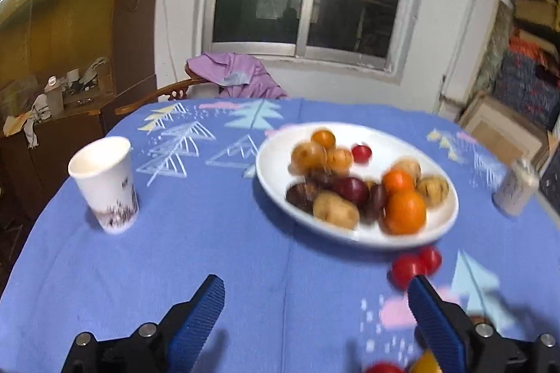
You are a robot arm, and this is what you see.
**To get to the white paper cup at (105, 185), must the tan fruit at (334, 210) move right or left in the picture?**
Left.

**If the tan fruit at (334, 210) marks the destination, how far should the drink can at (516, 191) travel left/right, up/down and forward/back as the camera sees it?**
12.2 inches left; 1.2 inches down; 3.8 inches back.

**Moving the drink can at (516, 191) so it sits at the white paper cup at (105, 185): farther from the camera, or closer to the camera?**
Closer.

